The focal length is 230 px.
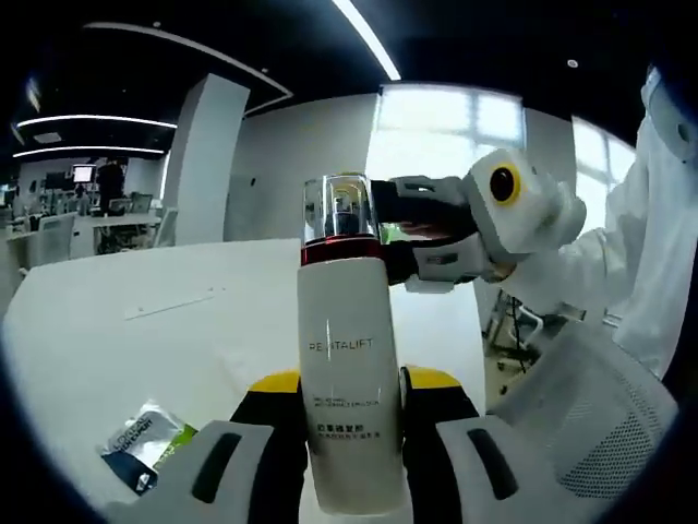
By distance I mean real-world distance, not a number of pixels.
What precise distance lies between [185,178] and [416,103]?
284.9 centimetres

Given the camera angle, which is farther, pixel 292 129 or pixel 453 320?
pixel 292 129

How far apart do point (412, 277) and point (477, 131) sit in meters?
2.663

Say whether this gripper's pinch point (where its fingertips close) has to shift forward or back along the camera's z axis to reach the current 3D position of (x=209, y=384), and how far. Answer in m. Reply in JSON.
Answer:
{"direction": "forward", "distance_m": 0.095}

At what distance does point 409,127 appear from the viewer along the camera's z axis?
2271 mm

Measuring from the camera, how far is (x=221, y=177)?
2487 millimetres

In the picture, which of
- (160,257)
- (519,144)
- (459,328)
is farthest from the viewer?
(519,144)

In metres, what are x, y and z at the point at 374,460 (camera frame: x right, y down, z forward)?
(0.009, 0.083, 0.070)

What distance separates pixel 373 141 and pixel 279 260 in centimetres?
219.1

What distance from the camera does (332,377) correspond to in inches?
3.23

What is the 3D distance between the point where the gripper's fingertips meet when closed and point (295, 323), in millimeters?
333

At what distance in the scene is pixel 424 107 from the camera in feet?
7.074

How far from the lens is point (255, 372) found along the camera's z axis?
0.269 m

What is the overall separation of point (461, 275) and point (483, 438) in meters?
0.110

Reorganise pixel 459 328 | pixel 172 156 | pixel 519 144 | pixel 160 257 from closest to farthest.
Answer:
pixel 459 328, pixel 160 257, pixel 519 144, pixel 172 156

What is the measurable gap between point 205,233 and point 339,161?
1.920 metres

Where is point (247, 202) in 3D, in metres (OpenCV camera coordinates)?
(-1.665, -0.933, 3.259)

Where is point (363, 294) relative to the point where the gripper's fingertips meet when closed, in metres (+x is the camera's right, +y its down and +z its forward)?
(0.007, -0.038, -0.032)

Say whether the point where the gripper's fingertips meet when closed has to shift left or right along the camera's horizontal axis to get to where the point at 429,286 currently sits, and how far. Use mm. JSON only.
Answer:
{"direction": "right", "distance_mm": 50}

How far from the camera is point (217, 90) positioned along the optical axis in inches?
76.02

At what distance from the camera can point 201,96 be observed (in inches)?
70.26

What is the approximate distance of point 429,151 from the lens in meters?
2.223

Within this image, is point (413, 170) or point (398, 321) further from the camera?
point (413, 170)

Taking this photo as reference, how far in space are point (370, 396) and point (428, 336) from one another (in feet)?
1.374

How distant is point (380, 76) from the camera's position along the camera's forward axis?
2280 millimetres

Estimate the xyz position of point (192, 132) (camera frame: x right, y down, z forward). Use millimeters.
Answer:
(-1899, -1527, 1904)
